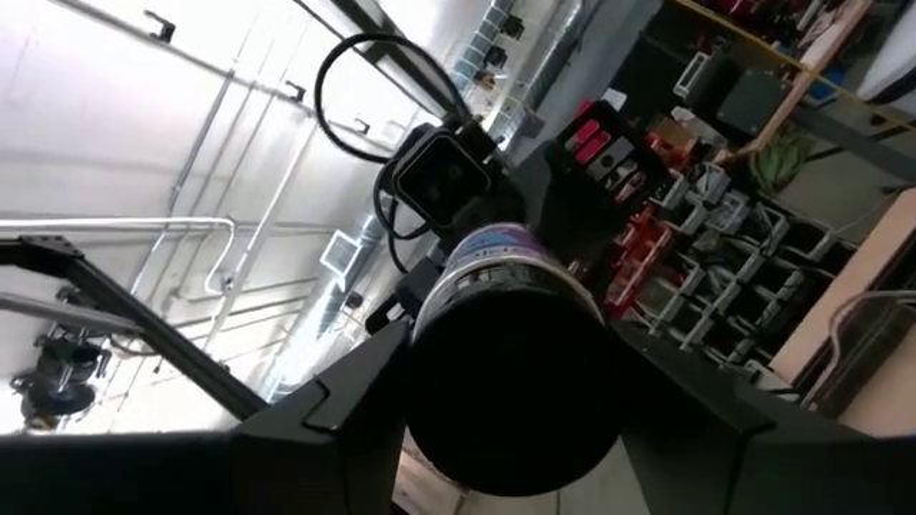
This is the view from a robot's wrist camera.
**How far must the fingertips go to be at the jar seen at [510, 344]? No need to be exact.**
about 1 in

